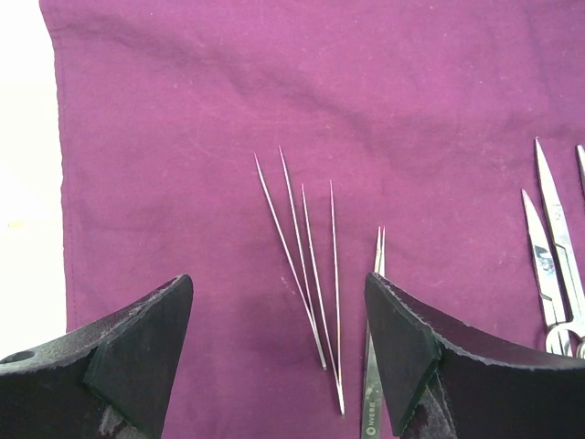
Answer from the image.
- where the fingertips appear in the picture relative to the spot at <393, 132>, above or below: below
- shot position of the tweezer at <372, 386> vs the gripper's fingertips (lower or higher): lower
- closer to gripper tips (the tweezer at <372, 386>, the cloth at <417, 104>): the tweezer
